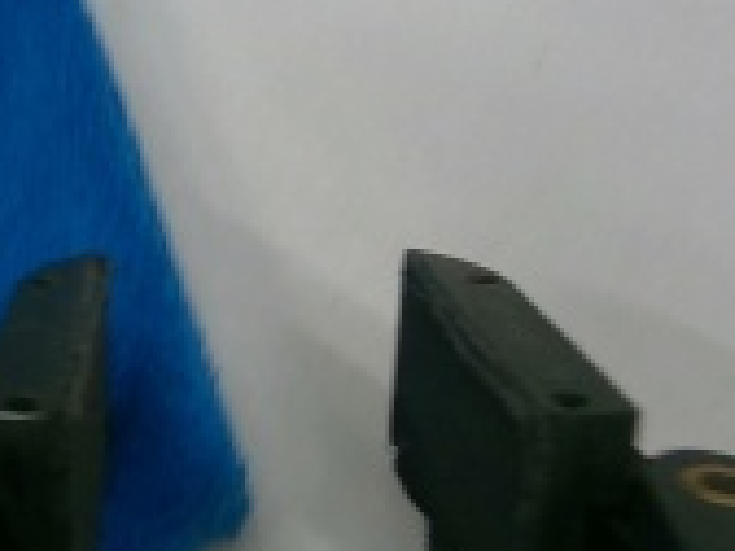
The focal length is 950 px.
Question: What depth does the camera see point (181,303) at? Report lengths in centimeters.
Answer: Estimated at 12.8 cm.

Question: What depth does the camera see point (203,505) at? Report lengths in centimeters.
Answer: Estimated at 11.1 cm.

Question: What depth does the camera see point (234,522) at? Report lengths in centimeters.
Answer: Estimated at 12.0 cm.

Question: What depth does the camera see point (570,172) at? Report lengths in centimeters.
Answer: Estimated at 15.2 cm.

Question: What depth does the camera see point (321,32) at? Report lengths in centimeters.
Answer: Estimated at 16.2 cm.

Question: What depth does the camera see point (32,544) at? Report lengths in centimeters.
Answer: Estimated at 7.0 cm.

